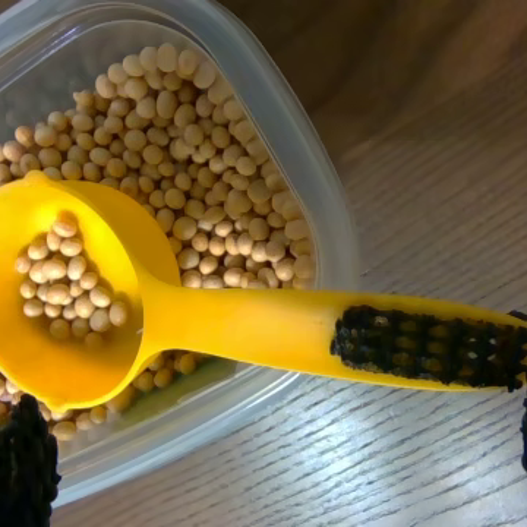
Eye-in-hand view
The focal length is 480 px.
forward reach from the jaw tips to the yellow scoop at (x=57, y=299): 7 centimetres
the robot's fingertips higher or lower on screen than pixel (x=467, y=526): Higher
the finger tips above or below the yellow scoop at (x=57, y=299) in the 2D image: Below
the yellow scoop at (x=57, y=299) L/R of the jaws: Left
